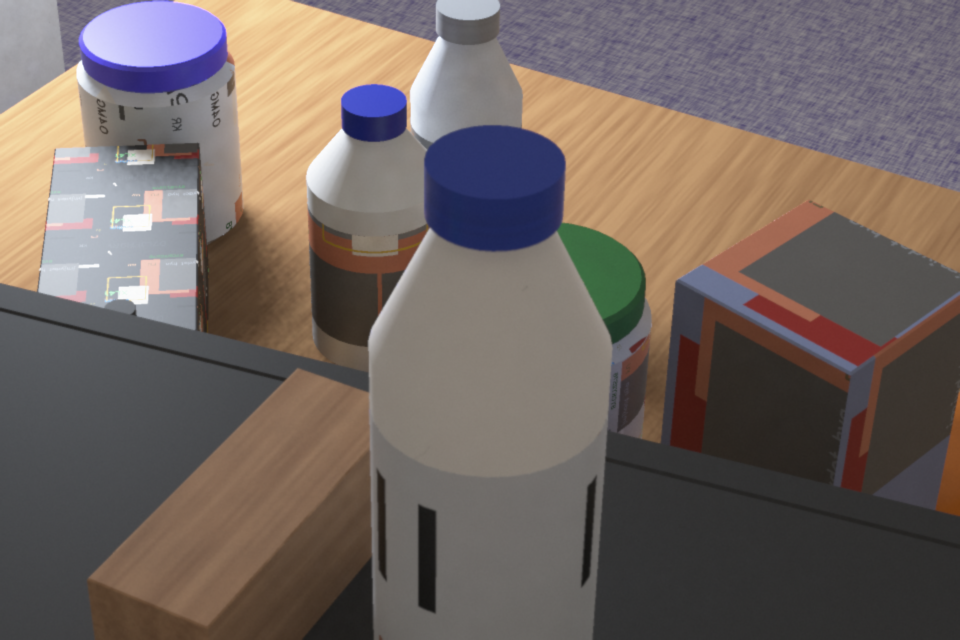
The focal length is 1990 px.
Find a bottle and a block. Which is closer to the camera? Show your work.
Bottle: pixel (488, 407), depth ≈ 42.6 cm
Block: pixel (252, 528), depth ≈ 50.3 cm
Comparison: 42.6 < 50.3
Closer to the camera: bottle
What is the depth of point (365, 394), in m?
0.548
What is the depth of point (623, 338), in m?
0.789
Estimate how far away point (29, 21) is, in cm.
137.2
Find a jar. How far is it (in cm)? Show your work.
Pixel: (166, 93)
Opposite edges: (83, 128), (237, 119)
Apparent size = √((237 − 83)² + (128 − 119)²) = 154 px
True size ≈ 7.7 cm
Depth = focal length × true size / apparent size = 1990 × 7.7 / 154 = 99.5 cm
